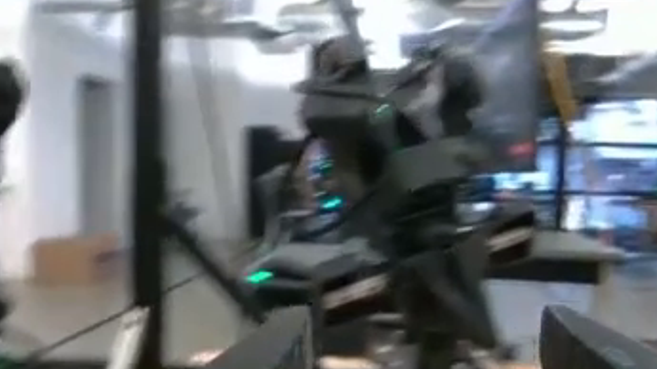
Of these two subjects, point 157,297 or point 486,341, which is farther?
point 157,297

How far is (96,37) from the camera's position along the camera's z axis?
17.537 ft

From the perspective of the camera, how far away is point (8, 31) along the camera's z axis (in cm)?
490.2

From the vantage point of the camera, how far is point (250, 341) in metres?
0.088

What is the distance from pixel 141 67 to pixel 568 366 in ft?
2.324

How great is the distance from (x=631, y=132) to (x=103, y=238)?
4.399m

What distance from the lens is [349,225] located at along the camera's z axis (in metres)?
0.485

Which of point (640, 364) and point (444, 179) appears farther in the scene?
point (444, 179)

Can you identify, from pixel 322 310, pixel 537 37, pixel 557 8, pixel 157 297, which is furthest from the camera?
pixel 557 8

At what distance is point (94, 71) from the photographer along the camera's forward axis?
17.581ft

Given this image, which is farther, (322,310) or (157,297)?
(157,297)

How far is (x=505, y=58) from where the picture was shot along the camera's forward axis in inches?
51.43

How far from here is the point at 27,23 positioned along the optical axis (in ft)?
16.073

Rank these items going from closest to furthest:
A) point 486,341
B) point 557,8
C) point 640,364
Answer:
point 640,364, point 486,341, point 557,8

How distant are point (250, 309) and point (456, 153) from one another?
0.403 meters

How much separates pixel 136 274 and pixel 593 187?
4947 mm

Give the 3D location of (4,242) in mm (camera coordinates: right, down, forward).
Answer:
(-2383, 438, 4742)

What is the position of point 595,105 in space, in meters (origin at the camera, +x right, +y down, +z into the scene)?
(2.225, -0.658, 5.056)

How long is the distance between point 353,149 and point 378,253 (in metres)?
0.080

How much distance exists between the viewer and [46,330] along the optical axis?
12.845 ft

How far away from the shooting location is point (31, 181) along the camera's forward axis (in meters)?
4.888

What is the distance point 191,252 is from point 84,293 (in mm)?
4477

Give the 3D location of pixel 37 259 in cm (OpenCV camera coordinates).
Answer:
(-220.8, 58.1, 486.2)
